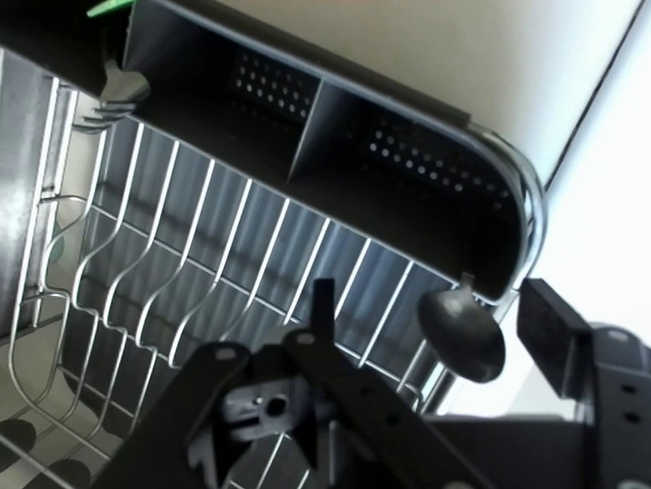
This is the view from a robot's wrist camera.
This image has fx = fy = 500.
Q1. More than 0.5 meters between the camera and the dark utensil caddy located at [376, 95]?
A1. no

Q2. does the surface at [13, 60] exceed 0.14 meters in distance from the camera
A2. yes

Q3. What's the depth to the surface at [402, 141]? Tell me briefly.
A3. Estimated at 0.299 meters.

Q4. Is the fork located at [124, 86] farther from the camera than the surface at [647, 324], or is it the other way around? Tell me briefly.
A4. The surface at [647, 324].

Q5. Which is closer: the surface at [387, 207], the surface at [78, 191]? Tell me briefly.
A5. Should be the surface at [387, 207].

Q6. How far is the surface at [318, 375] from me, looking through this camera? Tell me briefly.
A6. Close to 0.103 meters.

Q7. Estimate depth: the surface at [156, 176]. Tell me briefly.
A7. Roughly 0.376 meters.

